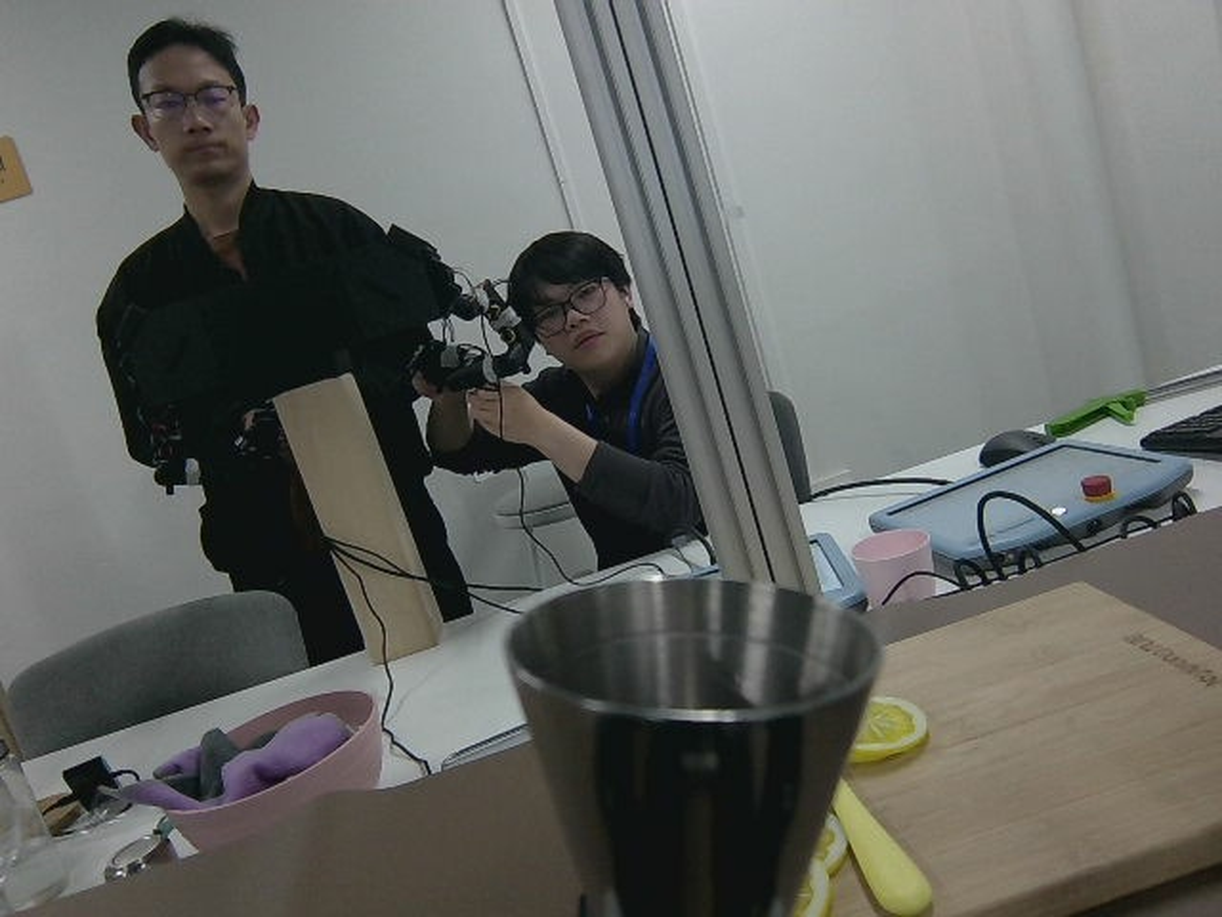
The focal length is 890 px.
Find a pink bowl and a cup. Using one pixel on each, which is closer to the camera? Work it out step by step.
Pink bowl: at (354, 765), depth ≈ 76.3 cm
Cup: at (711, 696), depth ≈ 13.6 cm
Comparison: 13.6 < 76.3
Answer: cup
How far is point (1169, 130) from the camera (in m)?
2.101
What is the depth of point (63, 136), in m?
2.223
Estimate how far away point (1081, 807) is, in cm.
38.5
